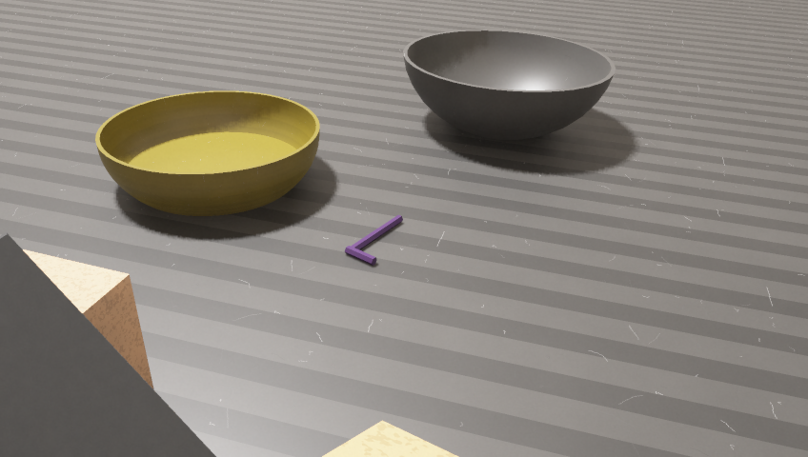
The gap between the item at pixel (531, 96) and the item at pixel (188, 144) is 8 centimeters.
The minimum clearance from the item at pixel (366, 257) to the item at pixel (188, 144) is 6 centimeters.
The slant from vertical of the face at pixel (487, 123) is 37 deg.
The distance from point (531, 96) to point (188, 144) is 23 centimeters.
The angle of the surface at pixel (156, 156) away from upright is 90 deg.
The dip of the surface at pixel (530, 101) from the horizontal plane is 77 deg.
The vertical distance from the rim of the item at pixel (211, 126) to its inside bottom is 3 centimeters.
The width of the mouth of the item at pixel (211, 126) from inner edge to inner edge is 13 centimeters.
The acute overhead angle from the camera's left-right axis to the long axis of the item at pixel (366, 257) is 55 deg.
